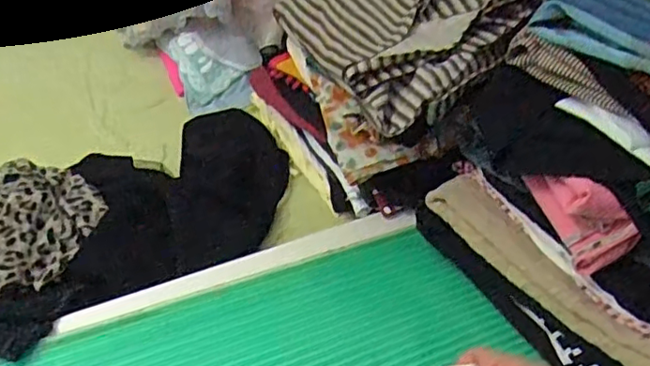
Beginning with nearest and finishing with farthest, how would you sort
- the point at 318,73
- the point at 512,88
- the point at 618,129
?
1. the point at 618,129
2. the point at 512,88
3. the point at 318,73

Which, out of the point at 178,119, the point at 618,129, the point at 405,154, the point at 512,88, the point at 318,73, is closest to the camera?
the point at 618,129

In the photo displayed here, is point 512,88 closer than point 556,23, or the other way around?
point 556,23

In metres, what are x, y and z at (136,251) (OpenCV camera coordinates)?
(-0.216, 0.079, 0.684)

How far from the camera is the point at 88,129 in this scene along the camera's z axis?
2.935ft

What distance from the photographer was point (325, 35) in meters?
0.710

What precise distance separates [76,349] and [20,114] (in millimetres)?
459

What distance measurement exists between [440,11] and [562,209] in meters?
0.261

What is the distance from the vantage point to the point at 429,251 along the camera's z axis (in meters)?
0.671

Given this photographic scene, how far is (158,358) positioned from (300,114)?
37.7cm

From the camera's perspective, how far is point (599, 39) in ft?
1.719

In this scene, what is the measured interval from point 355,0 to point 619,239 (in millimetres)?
405

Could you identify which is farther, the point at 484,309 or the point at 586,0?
the point at 484,309

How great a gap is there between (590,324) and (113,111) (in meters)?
0.725

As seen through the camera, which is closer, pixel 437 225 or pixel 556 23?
pixel 556 23

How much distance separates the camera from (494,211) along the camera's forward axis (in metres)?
0.643

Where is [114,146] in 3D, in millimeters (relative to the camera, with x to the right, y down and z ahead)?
(-302, -51, 867)

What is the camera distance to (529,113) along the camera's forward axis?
603 mm

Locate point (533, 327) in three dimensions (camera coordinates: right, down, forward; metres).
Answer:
(0.219, 0.152, 0.633)

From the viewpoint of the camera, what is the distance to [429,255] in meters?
0.667

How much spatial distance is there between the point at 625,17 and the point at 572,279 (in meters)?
0.243

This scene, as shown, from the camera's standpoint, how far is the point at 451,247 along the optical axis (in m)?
0.682

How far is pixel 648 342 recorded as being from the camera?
53.4 cm
